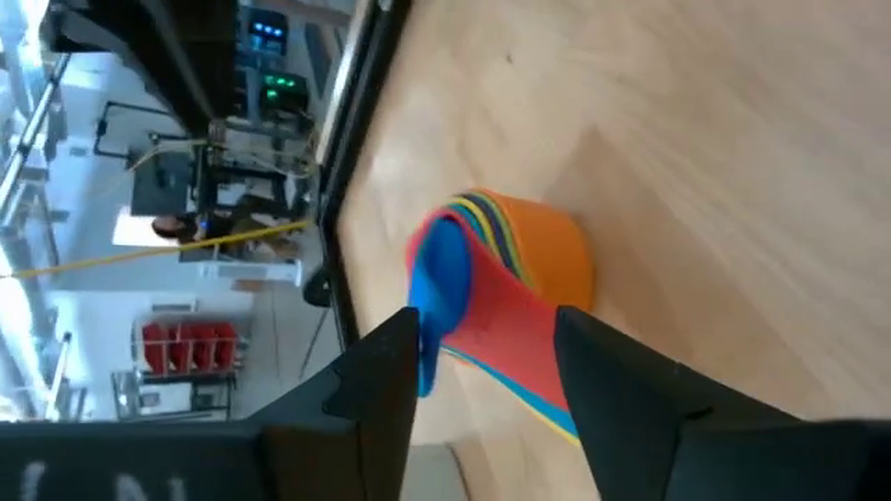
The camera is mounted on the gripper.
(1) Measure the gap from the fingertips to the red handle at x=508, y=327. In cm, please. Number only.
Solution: 5
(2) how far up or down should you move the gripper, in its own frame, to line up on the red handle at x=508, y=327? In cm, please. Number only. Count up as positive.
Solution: -2
